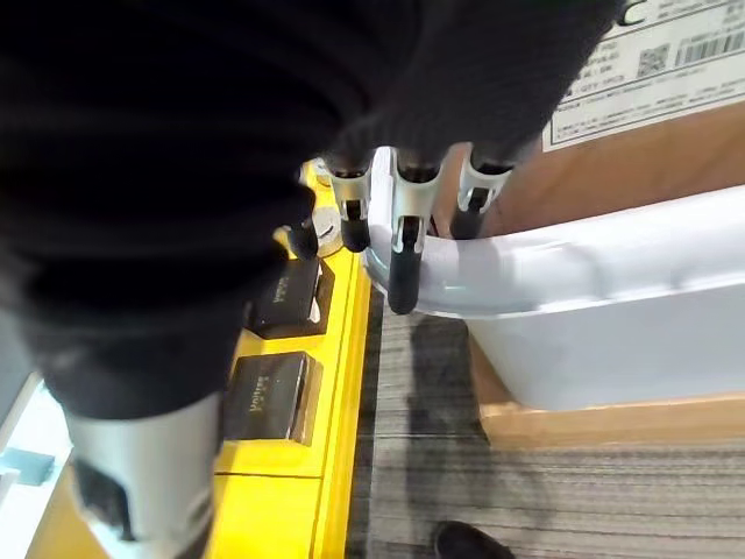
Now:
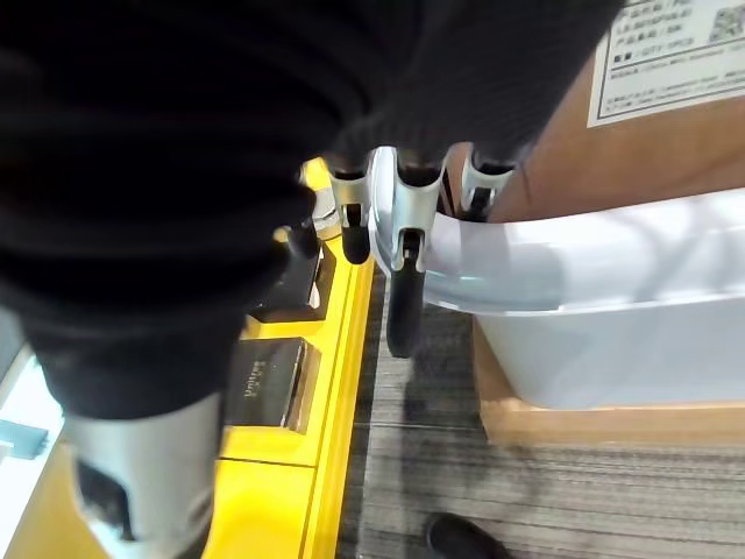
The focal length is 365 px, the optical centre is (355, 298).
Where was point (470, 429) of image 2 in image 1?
[472, 436]
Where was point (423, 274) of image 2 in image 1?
moved
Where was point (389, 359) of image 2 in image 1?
[390, 371]
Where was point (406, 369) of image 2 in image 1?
[407, 380]
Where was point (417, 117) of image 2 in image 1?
on the gripper
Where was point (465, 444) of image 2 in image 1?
[468, 451]
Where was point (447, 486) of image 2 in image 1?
[452, 494]
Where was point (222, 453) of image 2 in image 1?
[226, 467]
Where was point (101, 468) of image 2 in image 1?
on the gripper
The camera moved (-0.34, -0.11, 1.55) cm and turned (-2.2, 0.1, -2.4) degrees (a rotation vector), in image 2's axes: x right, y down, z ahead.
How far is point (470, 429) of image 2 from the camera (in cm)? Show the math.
Match in image 1: (472, 436)
Lens distortion: small
Without the rotation = (472, 436) rotated by (2.2, -0.1, 2.4) degrees = (464, 425)
Parallax in x = 464 − 470 = -6 px, too small to triangulate
Estimated depth ≈ 54.0 cm
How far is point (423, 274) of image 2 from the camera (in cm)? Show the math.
Match in image 1: it moved, so can't triangulate
Estimated depth ≈ 12.7 cm
